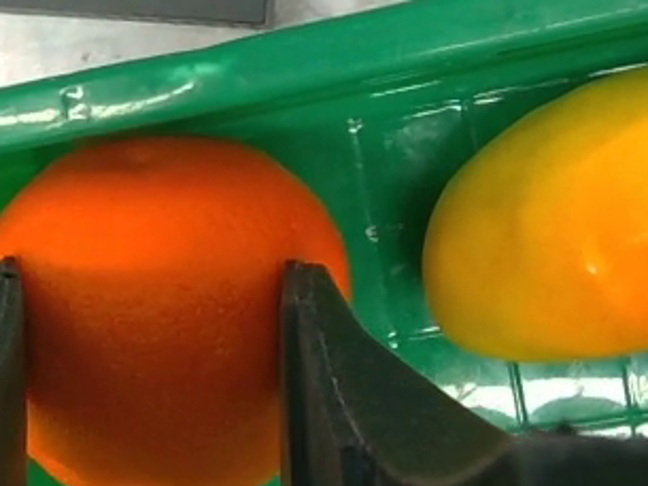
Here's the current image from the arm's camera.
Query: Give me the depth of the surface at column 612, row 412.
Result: around 21.3 centimetres
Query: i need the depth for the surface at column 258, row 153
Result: around 15.9 centimetres
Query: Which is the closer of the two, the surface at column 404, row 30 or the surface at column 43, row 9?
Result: the surface at column 404, row 30
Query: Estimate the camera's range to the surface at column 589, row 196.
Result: around 15.4 centimetres
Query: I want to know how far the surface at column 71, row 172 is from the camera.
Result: around 14.3 centimetres
